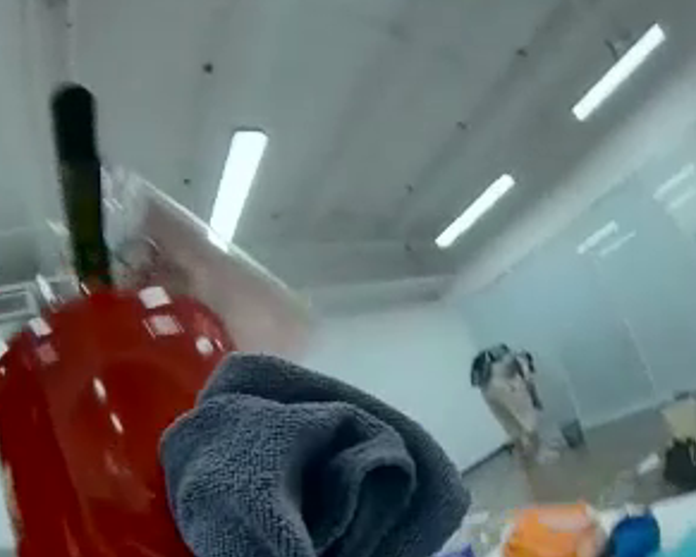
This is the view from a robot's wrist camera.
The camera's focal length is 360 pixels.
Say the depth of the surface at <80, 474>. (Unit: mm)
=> 90 millimeters.
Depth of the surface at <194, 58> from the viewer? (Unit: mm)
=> 2417 millimeters.
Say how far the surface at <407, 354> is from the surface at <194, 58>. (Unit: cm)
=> 416.8 centimeters.
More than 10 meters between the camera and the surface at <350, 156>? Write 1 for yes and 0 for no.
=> 0
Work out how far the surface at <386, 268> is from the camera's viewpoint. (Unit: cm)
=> 524.2 centimeters.
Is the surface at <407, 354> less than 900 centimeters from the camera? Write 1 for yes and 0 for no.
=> 1
